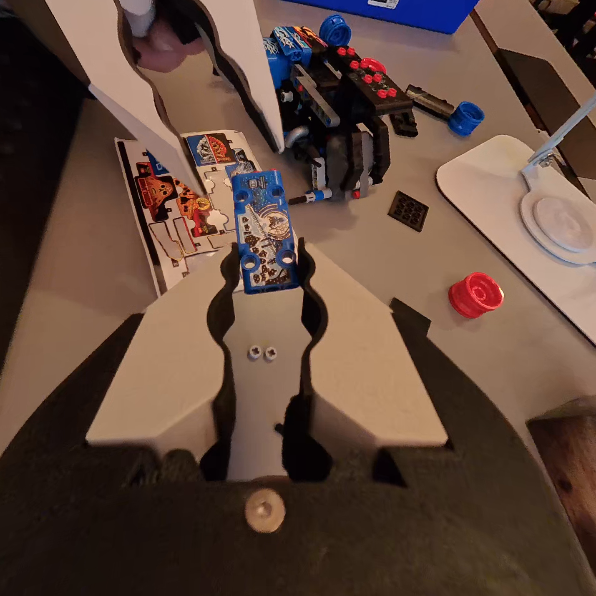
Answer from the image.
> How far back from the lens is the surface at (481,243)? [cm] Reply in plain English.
It's about 31.5 centimetres away.
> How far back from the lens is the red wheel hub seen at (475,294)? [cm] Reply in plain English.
It's about 26.9 centimetres away.
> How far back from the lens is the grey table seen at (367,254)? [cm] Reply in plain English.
It's about 26.9 centimetres away.
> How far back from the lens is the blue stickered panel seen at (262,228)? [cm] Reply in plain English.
It's about 14.2 centimetres away.
